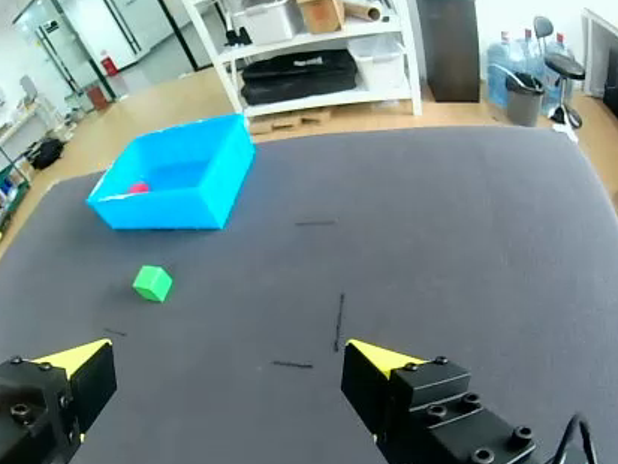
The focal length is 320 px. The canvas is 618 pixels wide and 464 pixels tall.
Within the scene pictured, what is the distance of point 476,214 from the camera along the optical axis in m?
0.322

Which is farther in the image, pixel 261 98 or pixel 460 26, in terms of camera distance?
pixel 261 98

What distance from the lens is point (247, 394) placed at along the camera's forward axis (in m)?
0.249

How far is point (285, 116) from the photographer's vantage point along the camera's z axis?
1.942 metres

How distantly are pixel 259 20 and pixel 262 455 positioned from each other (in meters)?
1.750

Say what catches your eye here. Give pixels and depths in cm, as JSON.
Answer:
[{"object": "green cube", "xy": [150, 282], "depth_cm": 32.1}]

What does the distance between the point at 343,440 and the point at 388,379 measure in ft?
0.579

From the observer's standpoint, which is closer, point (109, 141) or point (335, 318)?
point (335, 318)

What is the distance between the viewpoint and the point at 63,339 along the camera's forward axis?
1.043 feet

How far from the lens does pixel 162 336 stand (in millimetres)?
304

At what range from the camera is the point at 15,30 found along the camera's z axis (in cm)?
247.9

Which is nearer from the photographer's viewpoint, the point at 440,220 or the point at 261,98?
the point at 440,220

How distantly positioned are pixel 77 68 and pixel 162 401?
5031mm

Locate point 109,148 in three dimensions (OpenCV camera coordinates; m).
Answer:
(-1.842, -0.815, 2.498)

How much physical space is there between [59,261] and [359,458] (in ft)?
1.812

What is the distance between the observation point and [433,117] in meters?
1.674

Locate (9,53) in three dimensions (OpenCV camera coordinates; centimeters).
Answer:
(-422.9, -282.7, 252.5)

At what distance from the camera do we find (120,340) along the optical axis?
1.007 ft
